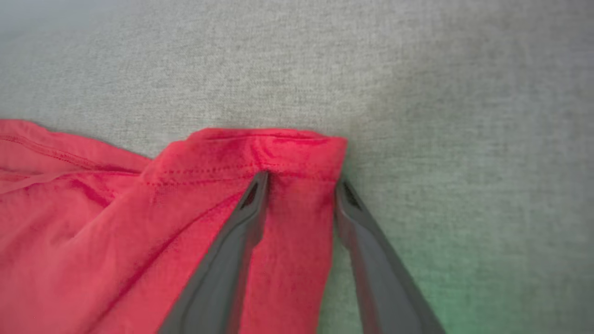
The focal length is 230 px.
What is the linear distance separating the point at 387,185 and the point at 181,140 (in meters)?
0.098

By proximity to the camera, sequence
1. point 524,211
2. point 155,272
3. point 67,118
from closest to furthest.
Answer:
point 524,211 < point 155,272 < point 67,118

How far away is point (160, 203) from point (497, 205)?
0.455 ft

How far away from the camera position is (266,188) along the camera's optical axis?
0.091 metres

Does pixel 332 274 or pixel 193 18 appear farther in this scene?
pixel 193 18

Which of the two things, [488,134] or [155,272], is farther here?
[155,272]

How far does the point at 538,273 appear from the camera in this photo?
0.076 meters

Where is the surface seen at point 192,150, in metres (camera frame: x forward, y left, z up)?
(0.101, 0.046, 0.006)

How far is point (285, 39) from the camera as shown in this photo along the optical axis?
0.104 meters

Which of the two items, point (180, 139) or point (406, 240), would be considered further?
point (180, 139)

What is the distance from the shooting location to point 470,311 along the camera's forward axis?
8.0cm

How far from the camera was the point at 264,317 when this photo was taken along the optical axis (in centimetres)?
9.2

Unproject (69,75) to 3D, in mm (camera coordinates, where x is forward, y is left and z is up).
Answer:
(140, 146, 57)

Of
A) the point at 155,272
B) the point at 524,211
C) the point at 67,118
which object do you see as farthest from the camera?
the point at 67,118

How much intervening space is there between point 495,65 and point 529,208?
0.055m

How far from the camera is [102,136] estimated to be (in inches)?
4.89

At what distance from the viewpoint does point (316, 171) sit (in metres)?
0.094

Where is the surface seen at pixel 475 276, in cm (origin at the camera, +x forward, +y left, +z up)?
(8.0, -6.6, -4.1)

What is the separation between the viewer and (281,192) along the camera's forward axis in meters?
0.097

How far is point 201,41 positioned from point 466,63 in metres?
0.121

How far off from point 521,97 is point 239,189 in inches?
4.62

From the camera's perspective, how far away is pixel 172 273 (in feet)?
0.340
